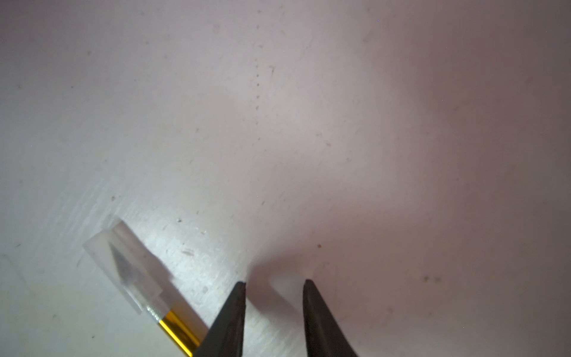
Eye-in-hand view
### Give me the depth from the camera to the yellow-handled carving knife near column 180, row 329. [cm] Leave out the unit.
10.2

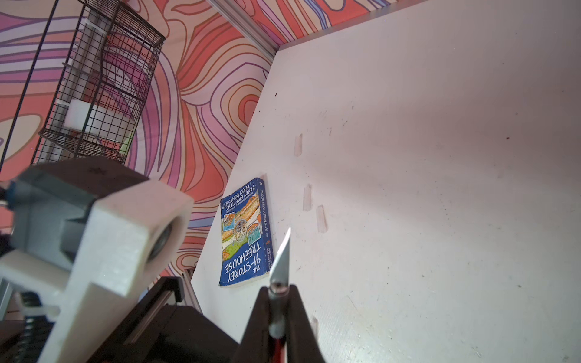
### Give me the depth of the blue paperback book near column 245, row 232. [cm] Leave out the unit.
44.3

